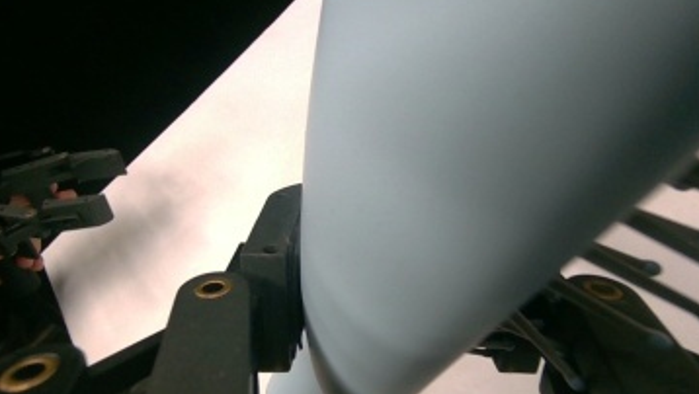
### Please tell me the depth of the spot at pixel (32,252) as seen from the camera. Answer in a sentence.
The spot at pixel (32,252) appears at a camera distance of 13.0 in.

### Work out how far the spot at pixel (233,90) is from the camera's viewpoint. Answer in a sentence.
The z-distance from the camera to the spot at pixel (233,90) is 19.1 in.

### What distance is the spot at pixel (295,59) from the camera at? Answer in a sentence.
The spot at pixel (295,59) has a depth from the camera of 18.2 in.

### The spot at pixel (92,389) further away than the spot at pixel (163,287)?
No

